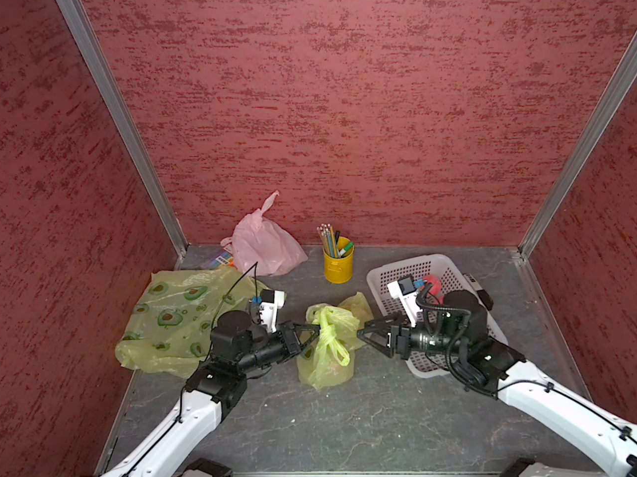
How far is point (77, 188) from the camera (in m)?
0.769
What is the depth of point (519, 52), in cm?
80.0
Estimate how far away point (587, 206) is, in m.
0.975
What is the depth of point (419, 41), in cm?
77.7
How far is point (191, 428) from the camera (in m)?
0.515
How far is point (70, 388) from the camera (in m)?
0.756
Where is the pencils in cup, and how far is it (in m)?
(330, 238), 1.040 m
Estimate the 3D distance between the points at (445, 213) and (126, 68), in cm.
93.2
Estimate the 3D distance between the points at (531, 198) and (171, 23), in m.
1.057
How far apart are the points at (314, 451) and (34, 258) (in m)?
0.686
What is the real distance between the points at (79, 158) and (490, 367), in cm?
91.8
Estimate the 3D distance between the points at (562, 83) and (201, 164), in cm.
94.6
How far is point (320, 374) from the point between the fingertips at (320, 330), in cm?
10.0
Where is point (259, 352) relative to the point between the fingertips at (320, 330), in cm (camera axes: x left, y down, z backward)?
10.8, 2.8, 9.3
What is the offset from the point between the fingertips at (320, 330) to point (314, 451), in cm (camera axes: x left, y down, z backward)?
1.7, 28.9, -6.8
